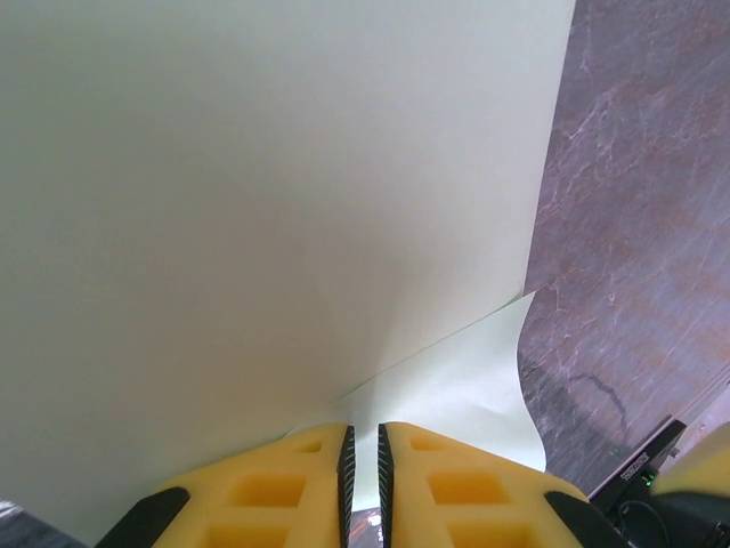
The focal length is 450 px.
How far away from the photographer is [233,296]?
62 millimetres

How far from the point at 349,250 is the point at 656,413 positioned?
37.3 cm

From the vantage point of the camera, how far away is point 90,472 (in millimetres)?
61

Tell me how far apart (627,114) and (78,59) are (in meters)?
0.108

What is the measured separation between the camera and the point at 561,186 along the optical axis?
100mm

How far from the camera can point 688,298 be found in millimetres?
225

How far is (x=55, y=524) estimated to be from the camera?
6.2cm

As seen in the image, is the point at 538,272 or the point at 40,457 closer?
the point at 40,457

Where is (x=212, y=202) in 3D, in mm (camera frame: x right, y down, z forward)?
(-18, -9, 54)

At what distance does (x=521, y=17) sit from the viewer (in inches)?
2.71

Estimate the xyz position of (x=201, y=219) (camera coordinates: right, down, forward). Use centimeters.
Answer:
(-1.9, -0.7, 5.4)

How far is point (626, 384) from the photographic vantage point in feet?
0.765

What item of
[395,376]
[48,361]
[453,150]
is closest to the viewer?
[48,361]

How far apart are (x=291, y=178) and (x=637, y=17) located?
0.078 m

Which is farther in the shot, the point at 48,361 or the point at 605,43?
the point at 605,43

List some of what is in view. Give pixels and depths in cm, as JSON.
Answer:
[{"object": "paper", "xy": [286, 194], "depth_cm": 5.9}]

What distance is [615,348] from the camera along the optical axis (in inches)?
7.44

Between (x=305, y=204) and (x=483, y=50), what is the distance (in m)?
0.036
